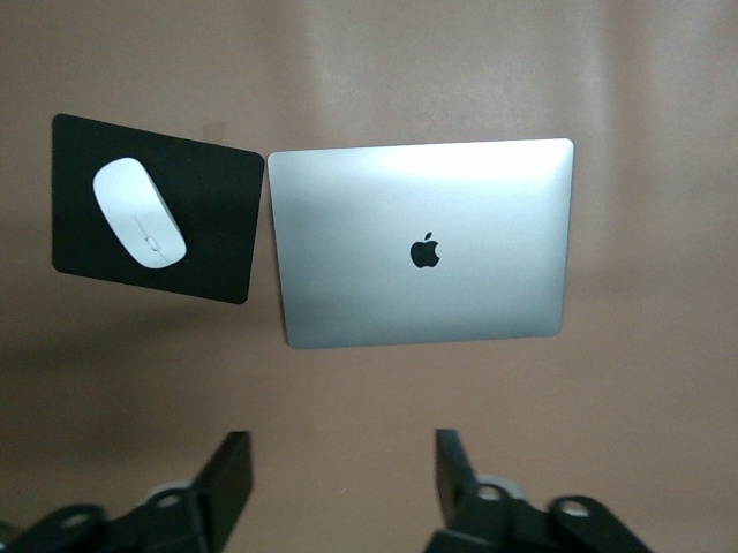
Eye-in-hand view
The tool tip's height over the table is 319 mm.
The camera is 459 mm above the table.
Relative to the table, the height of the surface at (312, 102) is 0 mm.
